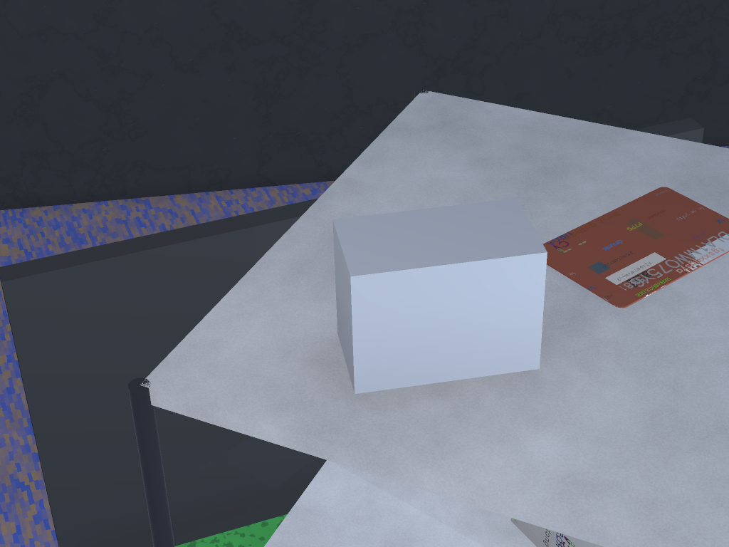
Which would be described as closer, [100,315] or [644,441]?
[644,441]

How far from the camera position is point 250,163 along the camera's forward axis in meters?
3.230

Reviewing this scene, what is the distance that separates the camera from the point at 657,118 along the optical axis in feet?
10.878

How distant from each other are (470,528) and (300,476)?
0.508 m

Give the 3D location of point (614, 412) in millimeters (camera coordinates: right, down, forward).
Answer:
(90, 50, 473)

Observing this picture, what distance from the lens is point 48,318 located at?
37.78 inches

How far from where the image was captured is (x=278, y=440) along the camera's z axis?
1.557ft

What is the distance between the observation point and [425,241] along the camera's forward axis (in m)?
0.473

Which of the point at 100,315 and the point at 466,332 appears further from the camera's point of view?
the point at 100,315

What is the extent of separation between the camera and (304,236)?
575mm

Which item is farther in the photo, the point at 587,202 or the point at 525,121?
the point at 525,121

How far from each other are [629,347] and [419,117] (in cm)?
20.6

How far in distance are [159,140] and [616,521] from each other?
2.821 m

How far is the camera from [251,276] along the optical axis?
0.550 m

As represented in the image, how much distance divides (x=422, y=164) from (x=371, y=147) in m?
0.029

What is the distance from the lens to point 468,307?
472 mm

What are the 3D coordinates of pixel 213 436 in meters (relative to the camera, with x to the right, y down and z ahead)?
(-0.124, 0.134, 1.077)
